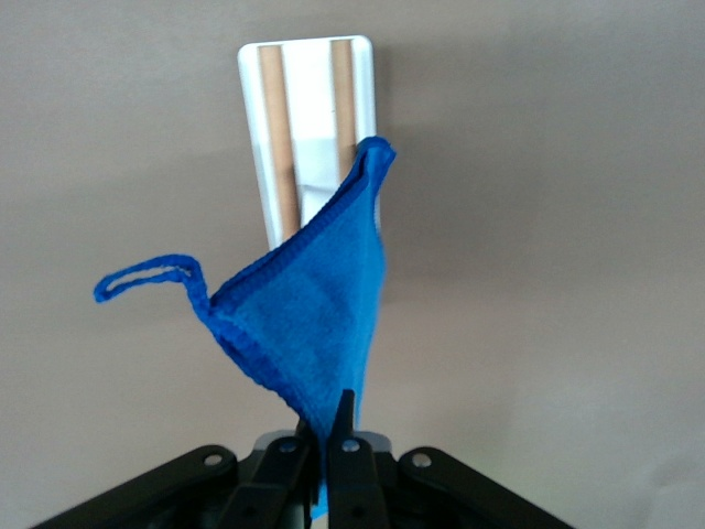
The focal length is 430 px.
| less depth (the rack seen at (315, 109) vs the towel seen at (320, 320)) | towel |
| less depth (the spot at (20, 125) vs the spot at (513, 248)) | spot at (20, 125) |
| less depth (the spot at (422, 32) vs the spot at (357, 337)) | spot at (357, 337) |
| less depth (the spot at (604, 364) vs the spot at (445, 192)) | spot at (445, 192) |
